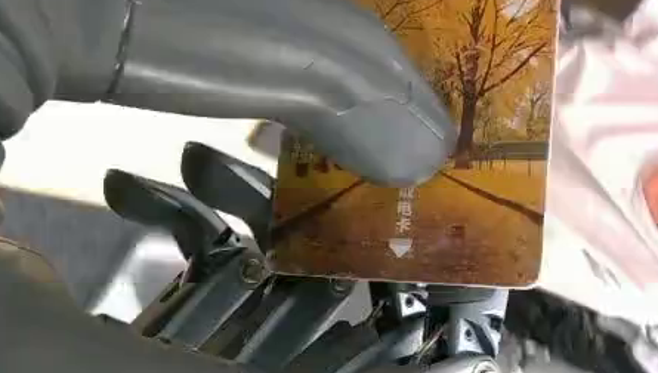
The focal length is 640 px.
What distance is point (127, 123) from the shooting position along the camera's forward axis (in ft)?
1.592

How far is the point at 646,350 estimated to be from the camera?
188.4 centimetres

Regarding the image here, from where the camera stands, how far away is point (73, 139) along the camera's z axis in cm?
46.4

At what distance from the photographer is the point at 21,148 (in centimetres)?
44.5

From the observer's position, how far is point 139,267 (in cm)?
168.7
